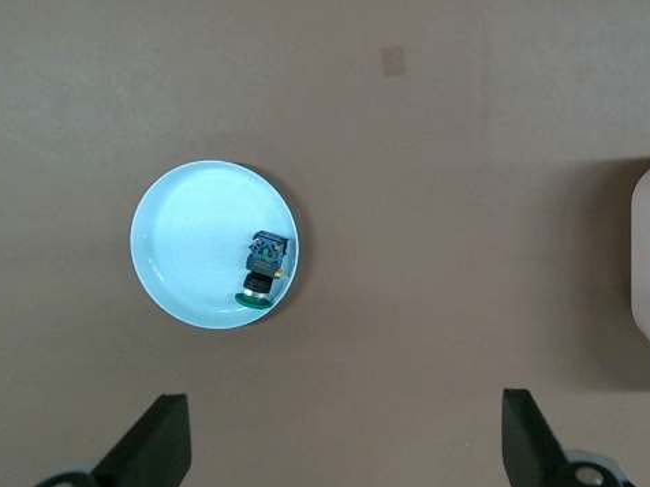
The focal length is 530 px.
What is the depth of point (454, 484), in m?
0.599
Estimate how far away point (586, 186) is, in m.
0.558
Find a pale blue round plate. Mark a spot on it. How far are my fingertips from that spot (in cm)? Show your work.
Where the fingertips would meet: pixel (349, 400), depth: about 16.4 cm
Pale blue round plate: pixel (182, 244), depth: about 58.7 cm
Ahead = object depth - fingertip depth = 58.7 - 16.4 = 42.3 cm
Right of the fingertips: about -21.2 cm
Down from the fingertips: about -1.3 cm
Total distance = sqrt(ahead^2 + right^2 + down^2) = sqrt(42.3^2 + (-21.2)^2 + (-1.3)^2) = 47.3 cm
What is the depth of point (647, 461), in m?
0.583
